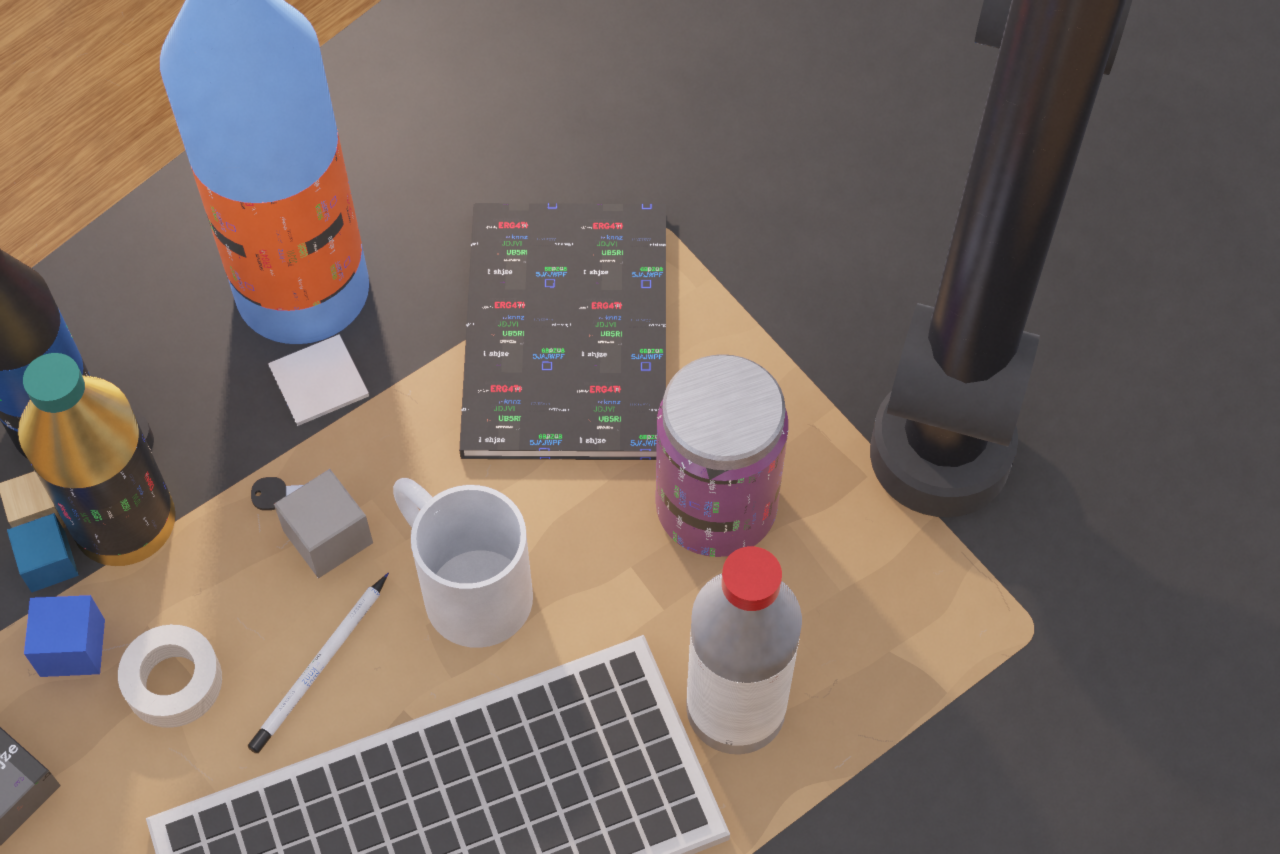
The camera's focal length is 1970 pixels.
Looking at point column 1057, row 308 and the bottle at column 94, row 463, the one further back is point column 1057, row 308.
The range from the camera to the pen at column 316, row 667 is 1152 millimetres.
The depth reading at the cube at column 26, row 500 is 1183 millimetres.
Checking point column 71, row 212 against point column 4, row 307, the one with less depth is point column 4, row 307.
